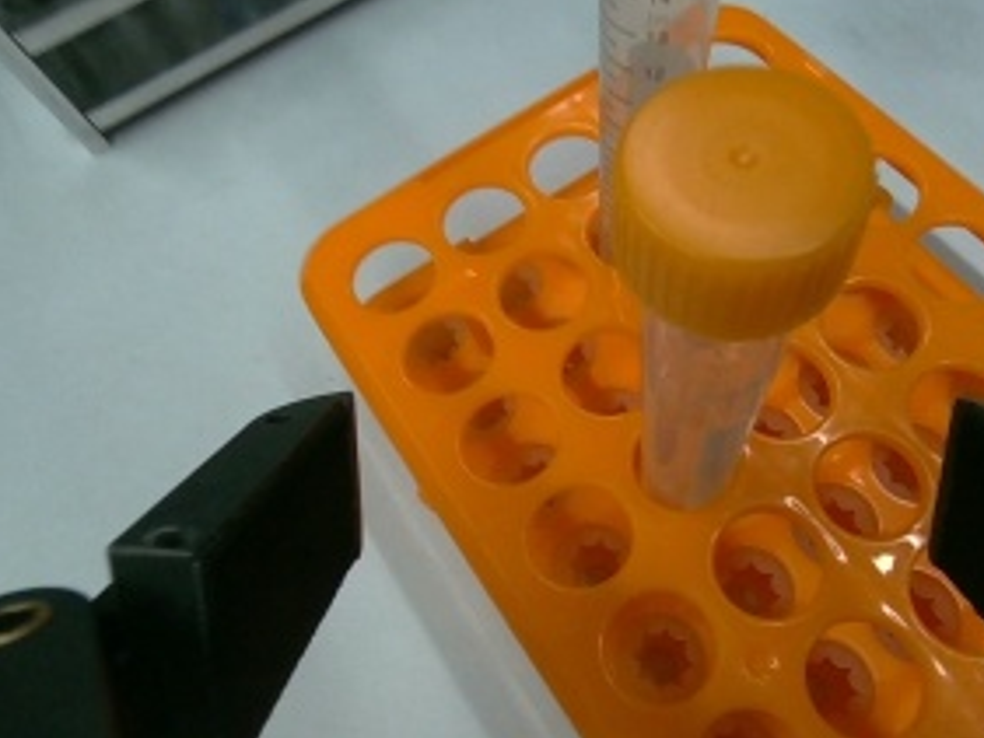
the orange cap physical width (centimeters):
1.9
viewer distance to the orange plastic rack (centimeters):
12.0
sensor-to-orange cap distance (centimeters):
5.7
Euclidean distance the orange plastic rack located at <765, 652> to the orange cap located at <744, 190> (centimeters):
8.7
